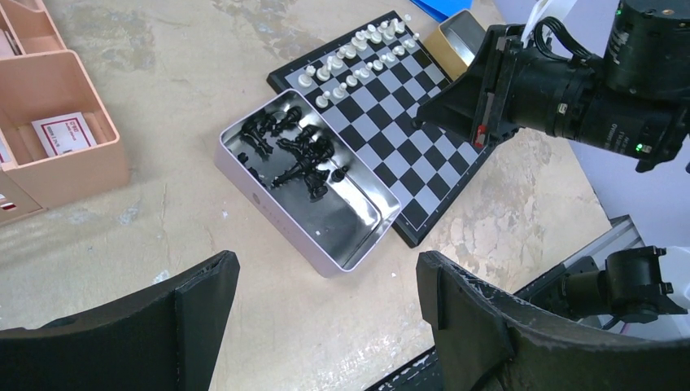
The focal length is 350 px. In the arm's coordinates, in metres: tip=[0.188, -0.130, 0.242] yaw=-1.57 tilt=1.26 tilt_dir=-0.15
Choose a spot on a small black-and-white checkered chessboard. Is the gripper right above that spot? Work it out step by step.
Small black-and-white checkered chessboard: pixel (422, 160)
Spot straight below the gripper: (239, 307)
Gap right in the image ≈ 0.224 m
Gap up in the image ≈ 0.206 m
Image right, in the arm's axes = (cos(yaw), sin(yaw)) = (cos(-1.57), sin(-1.57)) = (0.001, -1.000)
Image up, in the arm's axes = (-sin(yaw), cos(yaw)) = (1.000, 0.001)
Move = gap right × image right + gap up × image up = 0.224 × (0.001, -1.000) + 0.206 × (1.000, 0.001) = (0.206, -0.224) m
Target = tip + move = (0.188, -0.130) + (0.206, -0.224) = (0.394, -0.354) m
Distance to move = √(0.206² + (-0.224)²) = 0.304 m
Lined up (within 0.02 m)? 0.304 ≥ 0.02, so no
